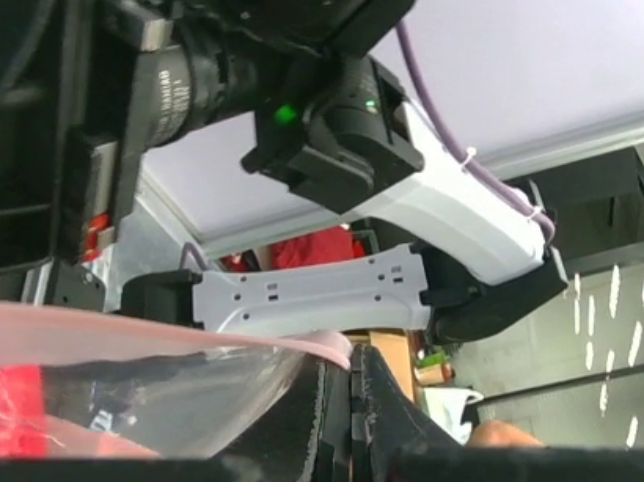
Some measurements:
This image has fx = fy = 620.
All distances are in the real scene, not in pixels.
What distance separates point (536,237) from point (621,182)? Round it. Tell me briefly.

I get 99 centimeters.

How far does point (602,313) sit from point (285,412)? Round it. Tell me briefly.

Close to 480 centimeters.

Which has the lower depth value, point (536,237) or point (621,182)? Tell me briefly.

Point (536,237) is the nearer one.

